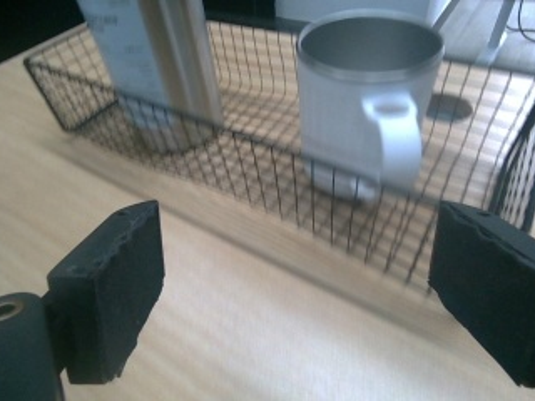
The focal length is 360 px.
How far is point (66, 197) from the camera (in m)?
0.301
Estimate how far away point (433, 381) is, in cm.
18.3
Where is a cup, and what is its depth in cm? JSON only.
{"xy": [370, 52], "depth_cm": 25.8}
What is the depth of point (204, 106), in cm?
30.5
